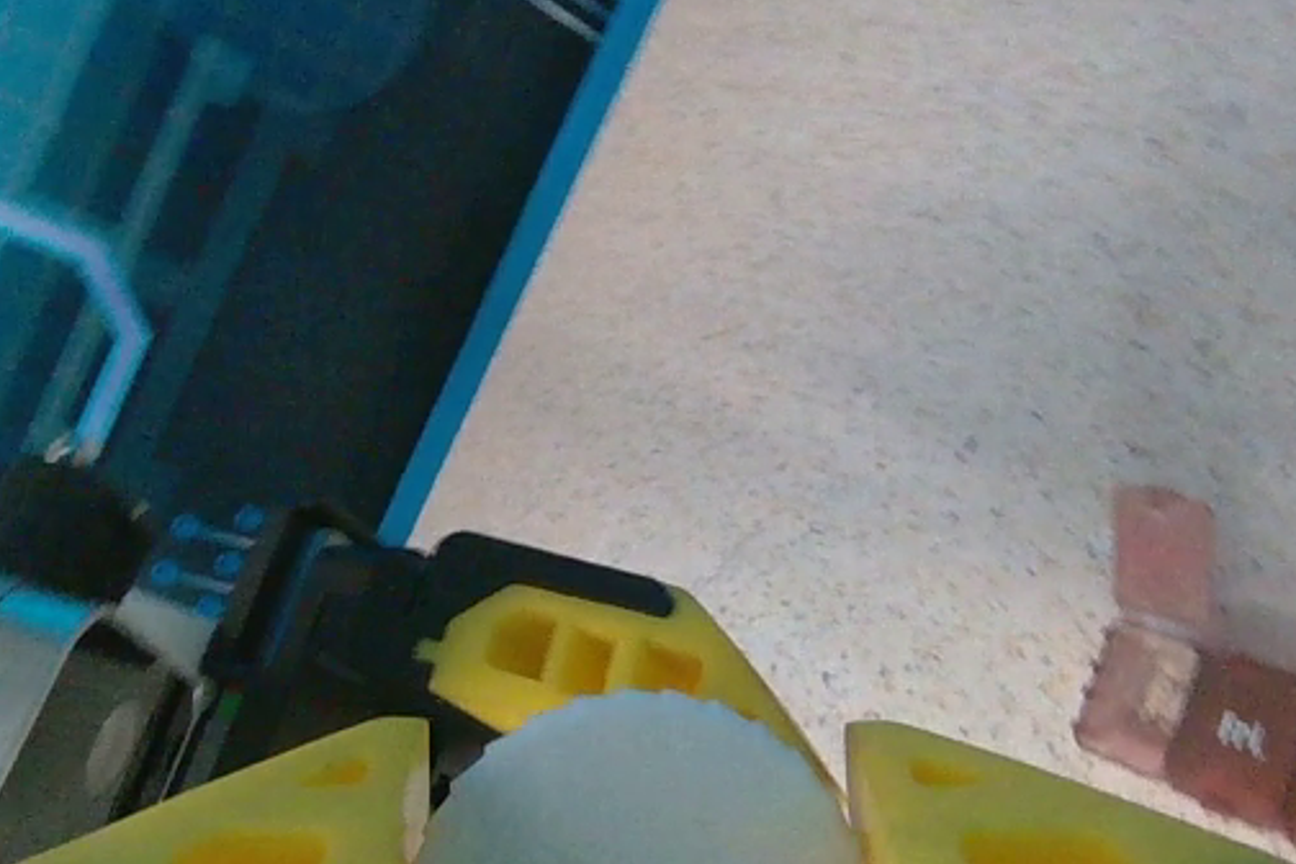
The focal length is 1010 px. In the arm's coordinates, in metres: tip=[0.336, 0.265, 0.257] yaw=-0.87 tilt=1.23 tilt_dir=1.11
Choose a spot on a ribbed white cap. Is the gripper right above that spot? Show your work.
Ribbed white cap: at (639, 857)
Going straight down, the gripper lands at: (643, 775)
Offset right in the image ~ 0.013 m
Offset up in the image ~ -0.010 m
Image right, in the arm's axes = (cos(yaw), sin(yaw)) = (cos(-0.87), sin(-0.87)) = (0.645, -0.764)
Image up, in the arm's axes = (-sin(yaw), cos(yaw)) = (0.764, 0.645)
Move = offset right * image right + offset up * image up = 0.013 * (0.645, -0.764) + (-0.010) * (0.764, 0.645) = (0.001, -0.016) m
Goal = tip + move = (0.336, 0.265) + (0.001, -0.016) = (0.337, 0.249) m
Distance to move = sqrt(0.001**2 + (-0.016)**2) = 0.016 m
Lined up (within 0.02 m)? 0.016 < 0.02, so yes
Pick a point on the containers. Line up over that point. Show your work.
Containers: at (1281, 739)
Going straight down, the gripper lands at: (643, 775)
Offset right in the image ~ -0.011 m (as if seen from straight overhead; perspective puts the point's pixel right of the landing spot)
Offset up in the image ~ 0.043 m
Image right, in the arm's axes = (cos(yaw), sin(yaw)) = (cos(-0.87), sin(-0.87)) = (0.645, -0.764)
Image up, in the arm's axes = (-sin(yaw), cos(yaw)) = (0.764, 0.645)
Move = offset right * image right + offset up * image up = -0.011 * (0.645, -0.764) + 0.043 * (0.764, 0.645) = (0.026, 0.036) m
Goal = tip + move = (0.336, 0.265) + (0.026, 0.036) = (0.362, 0.301) m
Distance to move = sqrt(0.026**2 + 0.036**2) = 0.044 m
Lined up before moving (within 0.02 m)? 0.044 >= 0.02, so no
